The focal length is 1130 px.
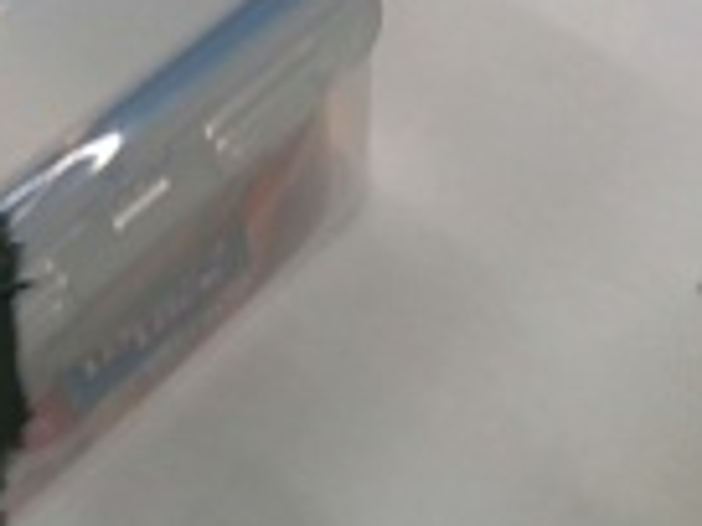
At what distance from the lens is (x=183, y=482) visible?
0.17m

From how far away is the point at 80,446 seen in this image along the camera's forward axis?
17.8 cm

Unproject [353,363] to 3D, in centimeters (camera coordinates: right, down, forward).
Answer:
(0.0, 1.6, 18.4)

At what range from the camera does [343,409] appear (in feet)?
0.59

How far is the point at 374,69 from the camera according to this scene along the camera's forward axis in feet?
0.71

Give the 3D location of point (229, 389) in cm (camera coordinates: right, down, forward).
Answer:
(-2.0, 2.0, 18.3)

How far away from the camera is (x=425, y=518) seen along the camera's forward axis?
17.0cm

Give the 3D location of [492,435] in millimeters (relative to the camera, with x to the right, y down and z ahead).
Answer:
(22, 27, 177)

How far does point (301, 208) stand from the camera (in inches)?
7.90

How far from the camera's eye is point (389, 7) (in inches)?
8.94

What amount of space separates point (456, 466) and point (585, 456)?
0.065 feet

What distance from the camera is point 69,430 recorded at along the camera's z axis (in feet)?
0.59

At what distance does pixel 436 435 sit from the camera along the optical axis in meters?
0.18
